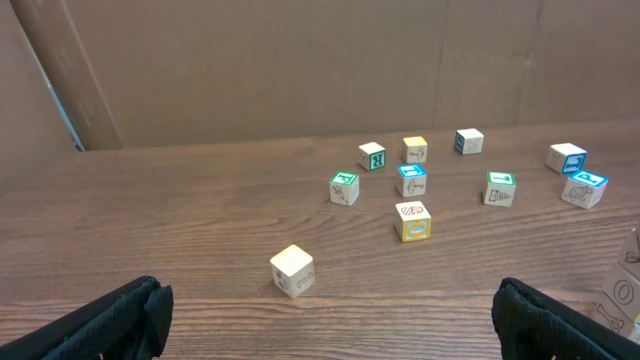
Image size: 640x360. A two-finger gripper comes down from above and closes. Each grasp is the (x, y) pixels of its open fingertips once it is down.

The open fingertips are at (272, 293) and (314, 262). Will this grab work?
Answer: Yes

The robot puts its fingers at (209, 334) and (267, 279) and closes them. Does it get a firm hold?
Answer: No

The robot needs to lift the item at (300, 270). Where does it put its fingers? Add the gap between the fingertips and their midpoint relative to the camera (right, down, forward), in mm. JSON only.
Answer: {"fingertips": [[269, 273], [308, 294]], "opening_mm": 48, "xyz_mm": [-31, 96, 306]}

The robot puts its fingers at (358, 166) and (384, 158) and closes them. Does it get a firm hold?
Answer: Yes

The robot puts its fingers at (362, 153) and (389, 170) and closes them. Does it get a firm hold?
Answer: Yes

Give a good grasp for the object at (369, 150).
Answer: [[354, 169], [391, 157]]

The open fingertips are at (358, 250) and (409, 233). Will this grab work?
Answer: No

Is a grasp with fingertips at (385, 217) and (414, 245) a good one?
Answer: Yes

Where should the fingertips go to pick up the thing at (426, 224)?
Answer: [[387, 231], [432, 224]]

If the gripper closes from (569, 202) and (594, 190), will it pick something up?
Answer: Yes

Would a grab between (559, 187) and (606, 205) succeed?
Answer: Yes

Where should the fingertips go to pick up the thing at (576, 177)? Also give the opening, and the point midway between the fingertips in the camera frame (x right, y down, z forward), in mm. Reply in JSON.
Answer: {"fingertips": [[558, 198], [604, 193]], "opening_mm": 57, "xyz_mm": [312, 18, 385]}

